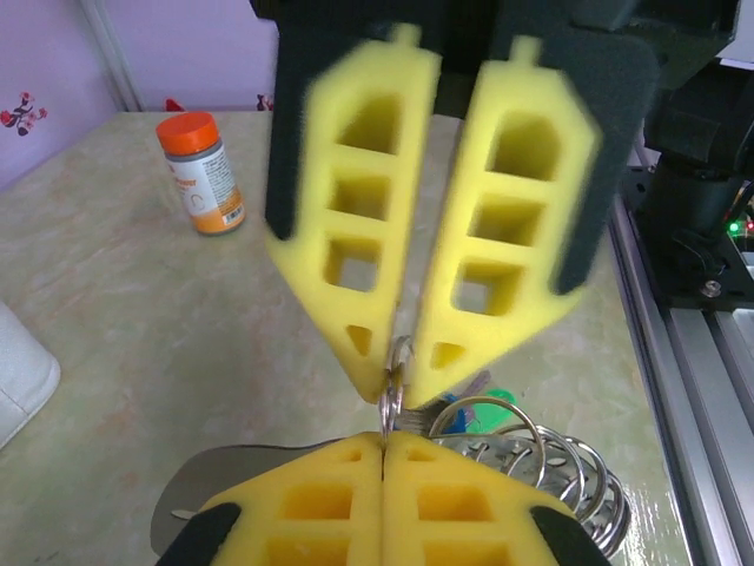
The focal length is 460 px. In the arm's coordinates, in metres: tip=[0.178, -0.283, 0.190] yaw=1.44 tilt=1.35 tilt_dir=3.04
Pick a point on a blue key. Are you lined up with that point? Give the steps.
Blue key: at (458, 421)
Spot straight below the gripper: (382, 427)
Gap right in the picture: about 0.028 m
Gap up in the picture: about 0.102 m
Picture right, in the arm's axes = (cos(yaw), sin(yaw)) = (cos(1.44), sin(1.44)) = (0.130, 0.991)
Picture up, in the arm's axes = (-sin(yaw), cos(yaw)) = (-0.991, 0.130)
Move = gap right * picture right + gap up * picture up = 0.028 * (0.130, 0.991) + 0.102 * (-0.991, 0.130) = (-0.097, 0.041) m
Goal = tip + move = (0.178, -0.283) + (-0.097, 0.041) = (0.081, -0.242) m
Distance to move = sqrt((-0.097)^2 + 0.041^2) = 0.105 m
Lined up (within 0.02 m)? 0.105 >= 0.02, so no
